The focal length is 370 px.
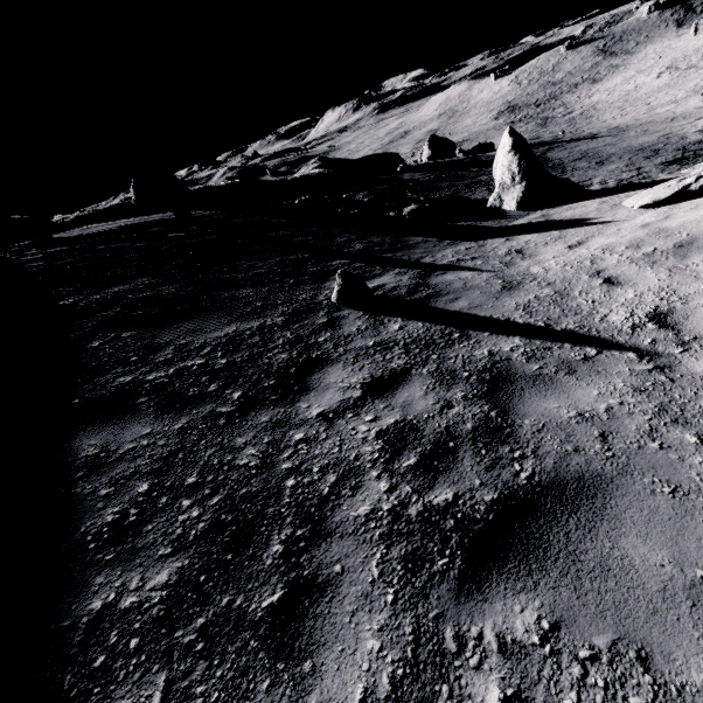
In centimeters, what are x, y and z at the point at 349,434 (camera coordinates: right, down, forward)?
(-1, 75, 334)

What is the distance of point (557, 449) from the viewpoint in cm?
288

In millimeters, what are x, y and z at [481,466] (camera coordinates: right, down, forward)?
(988, 873, 2823)

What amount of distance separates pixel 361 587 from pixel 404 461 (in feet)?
3.38

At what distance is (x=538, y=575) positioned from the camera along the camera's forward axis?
207 cm

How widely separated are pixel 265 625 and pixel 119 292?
7.09 metres

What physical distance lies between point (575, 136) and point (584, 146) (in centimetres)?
963

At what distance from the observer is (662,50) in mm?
74429

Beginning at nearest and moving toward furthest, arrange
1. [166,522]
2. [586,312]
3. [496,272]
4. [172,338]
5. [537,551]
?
[537,551]
[166,522]
[586,312]
[172,338]
[496,272]

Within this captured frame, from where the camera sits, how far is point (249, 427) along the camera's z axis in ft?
11.7

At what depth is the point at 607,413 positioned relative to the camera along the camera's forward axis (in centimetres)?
315

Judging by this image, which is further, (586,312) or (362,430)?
(586,312)

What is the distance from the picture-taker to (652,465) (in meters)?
2.62

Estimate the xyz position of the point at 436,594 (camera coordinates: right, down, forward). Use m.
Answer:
(0.47, 1.34, 2.05)

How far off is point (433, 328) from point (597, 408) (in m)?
2.27

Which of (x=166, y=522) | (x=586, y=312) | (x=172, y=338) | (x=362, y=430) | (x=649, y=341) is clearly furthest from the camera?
(x=172, y=338)

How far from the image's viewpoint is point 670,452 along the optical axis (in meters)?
2.70

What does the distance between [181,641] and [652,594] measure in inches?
97.1

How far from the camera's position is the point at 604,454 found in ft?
9.07

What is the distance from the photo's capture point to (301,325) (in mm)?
5724

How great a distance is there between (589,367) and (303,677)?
3.62 metres

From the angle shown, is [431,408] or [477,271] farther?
[477,271]

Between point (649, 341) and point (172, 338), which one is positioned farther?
point (172, 338)
